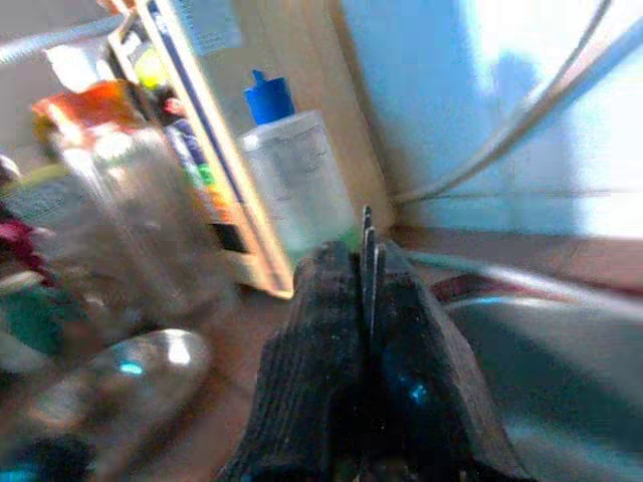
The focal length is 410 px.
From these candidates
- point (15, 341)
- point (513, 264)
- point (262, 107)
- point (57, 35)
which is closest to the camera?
point (262, 107)

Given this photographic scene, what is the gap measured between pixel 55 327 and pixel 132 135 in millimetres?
290

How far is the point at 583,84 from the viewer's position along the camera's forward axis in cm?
28.9

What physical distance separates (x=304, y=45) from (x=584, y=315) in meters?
0.31

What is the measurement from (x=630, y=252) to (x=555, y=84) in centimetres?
13.7

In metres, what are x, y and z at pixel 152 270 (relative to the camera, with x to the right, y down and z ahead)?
(-0.169, 0.035, 0.396)

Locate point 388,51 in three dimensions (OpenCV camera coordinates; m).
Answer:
(0.063, -0.180, 0.391)

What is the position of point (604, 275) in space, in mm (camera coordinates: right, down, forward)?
(201, 29, 286)

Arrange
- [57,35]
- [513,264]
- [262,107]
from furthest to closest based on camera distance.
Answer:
[57,35] → [513,264] → [262,107]

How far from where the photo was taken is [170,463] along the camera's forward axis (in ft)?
0.89

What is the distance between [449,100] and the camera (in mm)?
369

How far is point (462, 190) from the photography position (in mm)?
404

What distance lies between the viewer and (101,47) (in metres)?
0.41

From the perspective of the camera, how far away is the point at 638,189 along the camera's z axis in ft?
0.98

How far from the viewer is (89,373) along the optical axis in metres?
0.37

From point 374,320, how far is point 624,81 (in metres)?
0.31

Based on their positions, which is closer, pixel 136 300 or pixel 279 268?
pixel 279 268

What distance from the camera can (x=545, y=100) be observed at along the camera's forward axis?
30.6cm

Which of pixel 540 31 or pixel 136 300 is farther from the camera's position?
pixel 136 300

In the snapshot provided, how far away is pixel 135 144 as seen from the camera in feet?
1.22

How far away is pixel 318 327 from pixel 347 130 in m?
0.36

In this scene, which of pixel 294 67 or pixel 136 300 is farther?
pixel 136 300

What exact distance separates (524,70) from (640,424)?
268 mm
